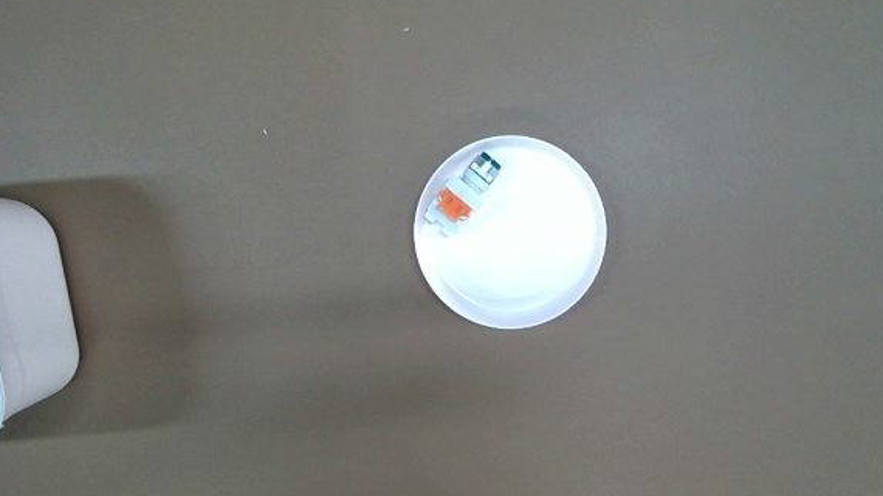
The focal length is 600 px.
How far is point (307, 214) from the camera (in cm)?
58.9
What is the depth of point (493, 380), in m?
0.613
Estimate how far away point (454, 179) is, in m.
0.555
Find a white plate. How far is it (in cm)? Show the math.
Position in the image: (522, 261)
Edge pixels: (442, 164), (578, 300)
Apparent size = √((578 − 442)² + (300 − 164)²) = 192 px
True size ≈ 18.5 cm
Distance from the camera = focal length × true size / apparent size = 600 × 18.5 / 192 = 57.8 cm
